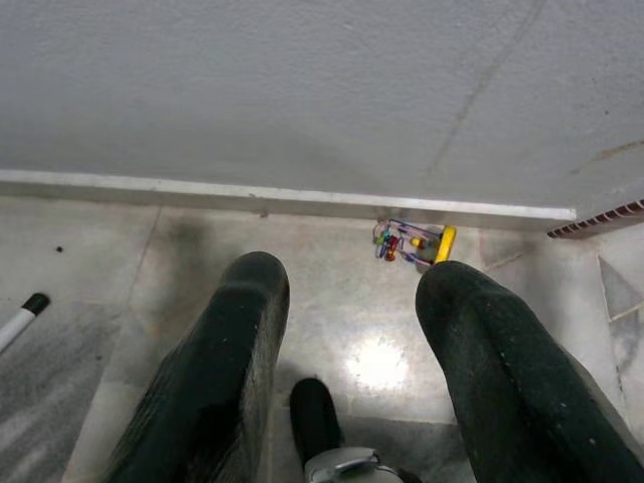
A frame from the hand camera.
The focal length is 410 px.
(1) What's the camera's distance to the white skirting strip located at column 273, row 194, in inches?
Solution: 24.7
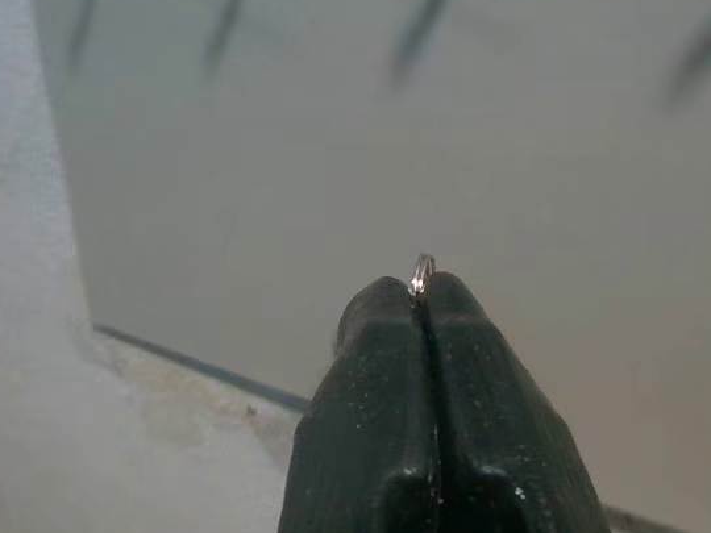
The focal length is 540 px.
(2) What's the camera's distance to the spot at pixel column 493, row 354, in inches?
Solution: 2.7
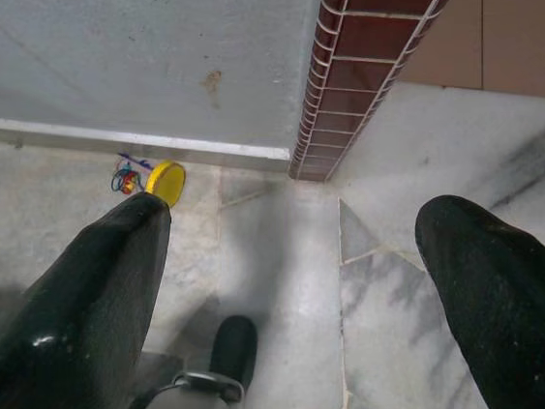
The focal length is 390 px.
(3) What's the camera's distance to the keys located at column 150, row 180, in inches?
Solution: 23.6
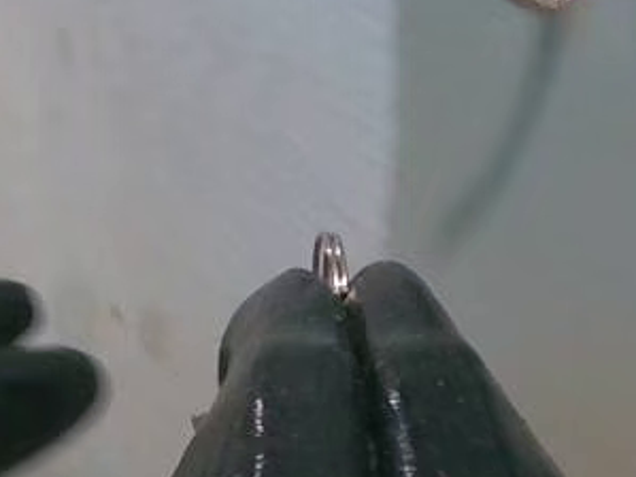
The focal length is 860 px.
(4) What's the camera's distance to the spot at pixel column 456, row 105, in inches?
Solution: 6.7
